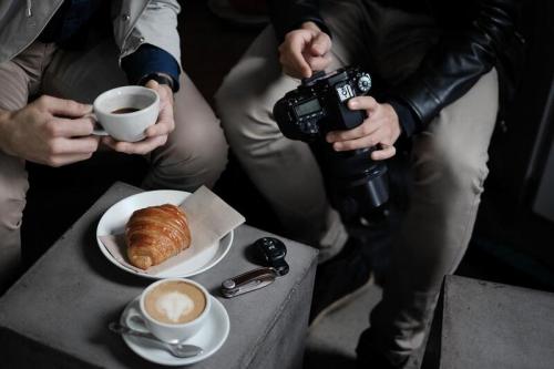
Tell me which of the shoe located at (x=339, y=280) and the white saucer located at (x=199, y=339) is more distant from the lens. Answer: the shoe
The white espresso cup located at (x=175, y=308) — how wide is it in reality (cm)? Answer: 9.2 centimeters
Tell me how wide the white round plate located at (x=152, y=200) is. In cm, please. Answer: 18.3 centimeters
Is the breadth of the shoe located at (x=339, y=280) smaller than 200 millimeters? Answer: yes
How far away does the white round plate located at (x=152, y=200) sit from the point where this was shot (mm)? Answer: 1683 millimeters
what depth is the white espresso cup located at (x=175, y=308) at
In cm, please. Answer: 145.5 centimeters
